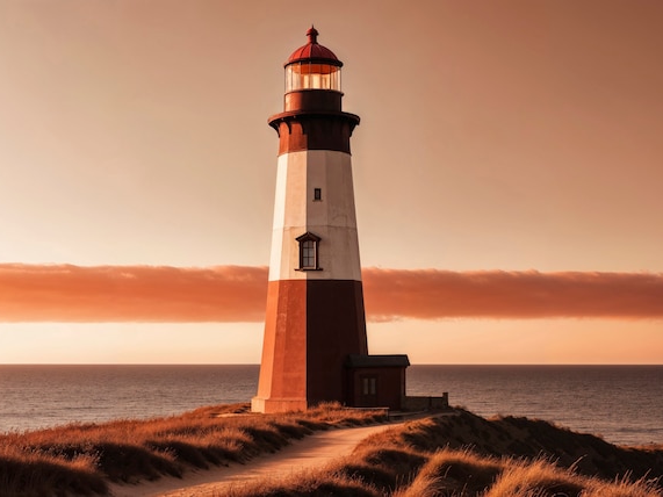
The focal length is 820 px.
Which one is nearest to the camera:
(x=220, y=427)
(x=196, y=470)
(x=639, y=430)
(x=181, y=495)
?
(x=181, y=495)

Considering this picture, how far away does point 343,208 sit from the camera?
35343 millimetres

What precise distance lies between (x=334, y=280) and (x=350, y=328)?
2.14 meters

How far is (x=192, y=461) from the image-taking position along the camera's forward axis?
18502 mm

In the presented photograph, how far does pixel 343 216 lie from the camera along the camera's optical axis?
3531 centimetres

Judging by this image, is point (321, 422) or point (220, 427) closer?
point (220, 427)

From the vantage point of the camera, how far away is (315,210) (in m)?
34.8

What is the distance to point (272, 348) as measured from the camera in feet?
115

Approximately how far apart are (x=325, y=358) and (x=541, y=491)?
63.9 feet

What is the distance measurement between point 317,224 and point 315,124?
4.31 meters

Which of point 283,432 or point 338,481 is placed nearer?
point 338,481

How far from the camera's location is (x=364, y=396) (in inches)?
1375

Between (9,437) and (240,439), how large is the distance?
6.06 meters

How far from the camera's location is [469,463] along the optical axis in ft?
60.2

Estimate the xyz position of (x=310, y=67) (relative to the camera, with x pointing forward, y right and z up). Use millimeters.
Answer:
(36063, -916, 7916)

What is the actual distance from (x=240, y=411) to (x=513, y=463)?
18717 millimetres

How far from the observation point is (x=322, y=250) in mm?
34657

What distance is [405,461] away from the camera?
19608 mm

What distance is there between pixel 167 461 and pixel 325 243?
1817cm

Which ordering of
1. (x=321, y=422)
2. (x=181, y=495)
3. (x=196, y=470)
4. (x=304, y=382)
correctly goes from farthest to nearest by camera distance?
(x=304, y=382) > (x=321, y=422) > (x=196, y=470) > (x=181, y=495)

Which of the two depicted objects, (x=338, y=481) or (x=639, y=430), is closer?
(x=338, y=481)

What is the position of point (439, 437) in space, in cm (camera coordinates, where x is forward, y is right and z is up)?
(2709, 356, -621)

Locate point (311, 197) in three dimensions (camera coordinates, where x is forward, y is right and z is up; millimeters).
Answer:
(34876, -837, 2142)
